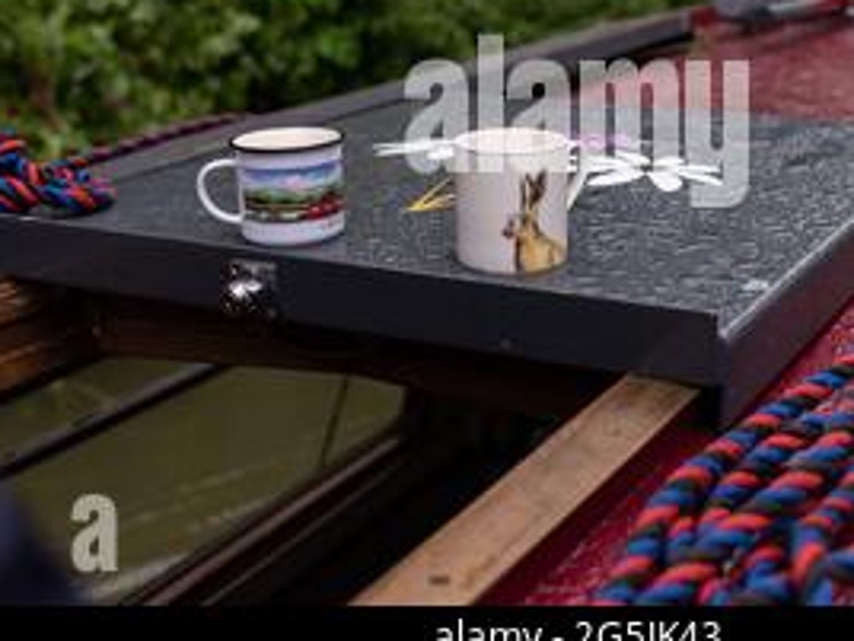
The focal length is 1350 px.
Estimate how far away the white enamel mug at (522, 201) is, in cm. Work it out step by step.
Endpoints: (514, 127), (514, 275)
Actual size ≈ 12.2 cm
Apparent size = 275 − 127 = 148 px
Depth = focal length × actual size / apparent size = 1350 × 12.2 / 148 = 111.3 cm
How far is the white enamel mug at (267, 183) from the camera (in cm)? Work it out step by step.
Endpoints: (195, 185), (344, 185)
Actual size ≈ 13.1 cm
Apparent size = 344 − 195 = 149 px
Depth = focal length × actual size / apparent size = 1350 × 13.1 / 149 = 118.7 cm
